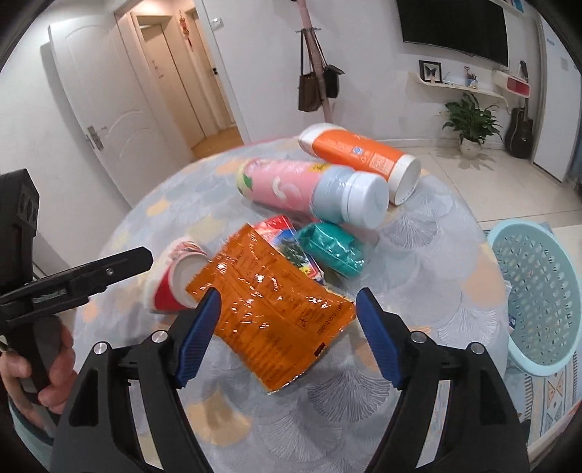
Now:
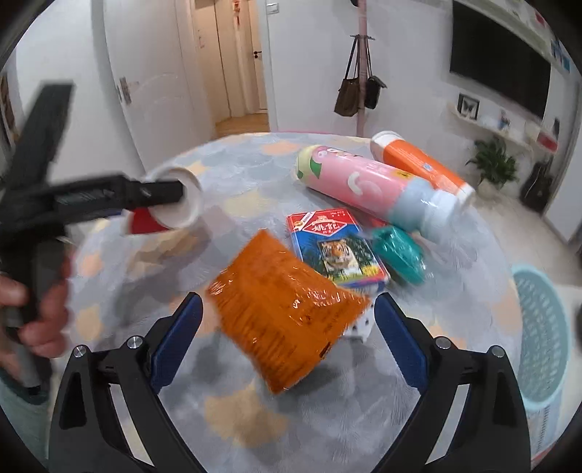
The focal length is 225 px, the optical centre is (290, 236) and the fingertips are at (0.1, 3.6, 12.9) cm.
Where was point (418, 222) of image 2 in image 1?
[338, 212]
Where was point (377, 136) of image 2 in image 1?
[305, 134]
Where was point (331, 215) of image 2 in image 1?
[268, 225]
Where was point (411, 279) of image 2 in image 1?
[345, 272]
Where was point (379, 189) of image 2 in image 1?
[297, 189]
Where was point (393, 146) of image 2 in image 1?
[320, 139]
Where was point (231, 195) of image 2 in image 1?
[190, 224]
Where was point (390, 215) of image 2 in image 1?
[312, 212]
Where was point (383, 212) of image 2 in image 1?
[307, 210]
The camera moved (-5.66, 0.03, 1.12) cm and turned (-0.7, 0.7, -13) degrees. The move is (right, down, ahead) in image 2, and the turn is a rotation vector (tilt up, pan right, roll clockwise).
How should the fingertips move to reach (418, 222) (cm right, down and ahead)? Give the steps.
In image 1: (338, 212)
Lens distortion: too large to triangulate
Depth ≈ 14.1 cm
Right of the camera ≈ 9.0 cm
Down from the camera ≈ -1.0 cm
From the fingertips = (right, down, depth) − fingertips = (9.0, -1.0, 14.1) − (0.1, 3.6, 12.9) = (8.9, -4.6, 1.2) cm
Between the fingers? no
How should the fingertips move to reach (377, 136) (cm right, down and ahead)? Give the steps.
In image 1: (305, 134)
Lens distortion: too large to triangulate
Depth ≈ 21.4 cm
Right of the camera ≈ 9.5 cm
Down from the camera ≈ -10.8 cm
From the fingertips = (right, down, depth) − fingertips = (9.5, -10.8, 21.4) − (0.1, 3.6, 12.9) = (9.4, -14.4, 8.5) cm
Between the fingers? no
